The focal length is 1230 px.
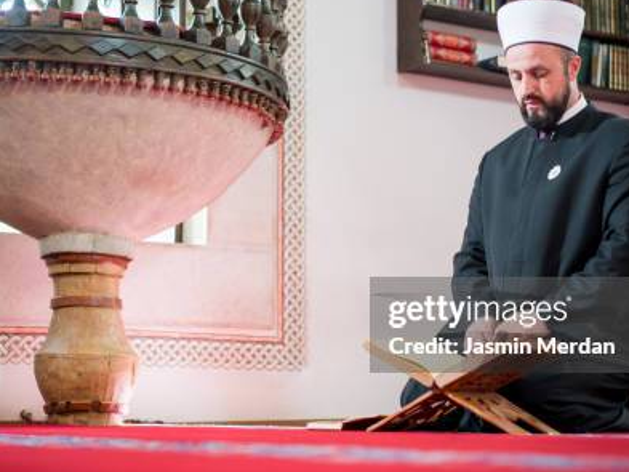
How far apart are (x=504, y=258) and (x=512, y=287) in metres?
0.09

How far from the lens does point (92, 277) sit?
3427mm

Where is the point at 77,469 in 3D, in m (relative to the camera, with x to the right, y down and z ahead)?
(-0.27, 0.27, 1.41)

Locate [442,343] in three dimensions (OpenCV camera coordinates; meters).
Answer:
(0.33, 0.27, 3.15)

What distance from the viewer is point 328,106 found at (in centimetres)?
507

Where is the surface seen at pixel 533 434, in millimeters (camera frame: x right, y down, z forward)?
(427, 386, 2414)

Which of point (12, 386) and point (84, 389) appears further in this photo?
point (12, 386)

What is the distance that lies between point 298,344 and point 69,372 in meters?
1.70

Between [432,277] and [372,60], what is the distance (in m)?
0.96

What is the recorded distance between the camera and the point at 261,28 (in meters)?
3.53

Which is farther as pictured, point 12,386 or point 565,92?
point 12,386

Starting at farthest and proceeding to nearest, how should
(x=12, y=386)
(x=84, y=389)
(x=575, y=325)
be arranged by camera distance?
(x=12, y=386) → (x=84, y=389) → (x=575, y=325)

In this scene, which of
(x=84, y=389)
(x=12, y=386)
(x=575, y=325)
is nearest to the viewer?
(x=575, y=325)

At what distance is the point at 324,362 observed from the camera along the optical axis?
491cm

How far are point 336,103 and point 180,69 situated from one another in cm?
190

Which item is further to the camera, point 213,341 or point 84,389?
point 213,341

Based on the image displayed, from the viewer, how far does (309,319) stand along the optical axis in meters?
4.89

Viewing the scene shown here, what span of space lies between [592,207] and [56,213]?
1.45 meters

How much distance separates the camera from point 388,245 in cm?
516

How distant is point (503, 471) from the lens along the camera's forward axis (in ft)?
4.20

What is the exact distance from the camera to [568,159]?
3.06 metres

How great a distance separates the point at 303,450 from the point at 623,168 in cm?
155

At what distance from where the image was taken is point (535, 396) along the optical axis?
9.22 feet
